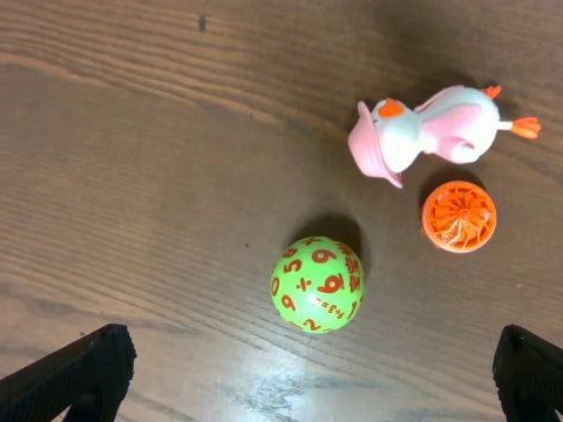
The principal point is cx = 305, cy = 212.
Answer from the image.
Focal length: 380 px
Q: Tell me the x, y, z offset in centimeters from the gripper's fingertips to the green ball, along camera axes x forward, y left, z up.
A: 14.3, -0.8, -1.1
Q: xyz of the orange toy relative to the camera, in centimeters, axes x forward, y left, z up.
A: 27.4, -11.0, -0.1
